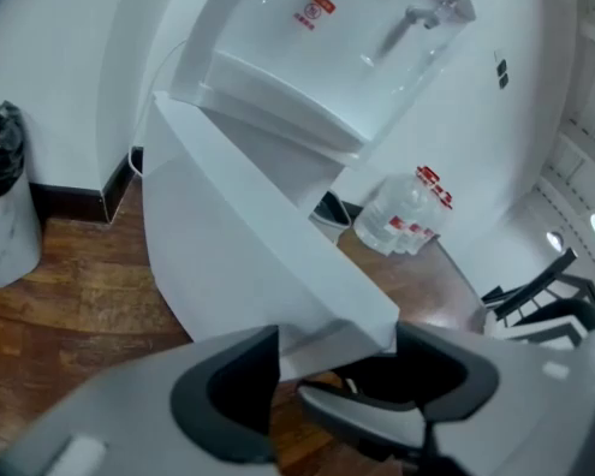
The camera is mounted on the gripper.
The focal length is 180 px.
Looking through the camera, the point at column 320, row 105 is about 6.3 inches away.
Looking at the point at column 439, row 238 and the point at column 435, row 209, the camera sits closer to the point at column 435, row 209.
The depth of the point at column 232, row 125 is 7.1 inches.
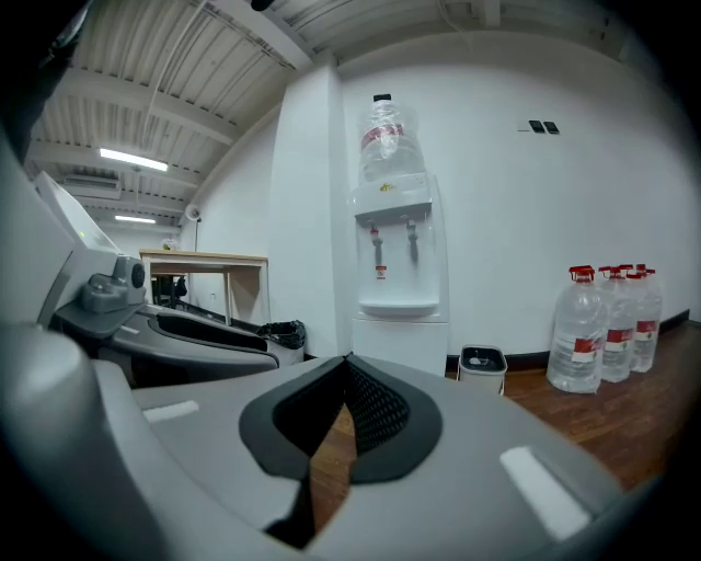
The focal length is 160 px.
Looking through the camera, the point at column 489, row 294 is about 25.0 inches away.
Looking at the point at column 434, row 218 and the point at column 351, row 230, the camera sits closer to the point at column 434, row 218.
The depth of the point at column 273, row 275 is 38.1 inches.
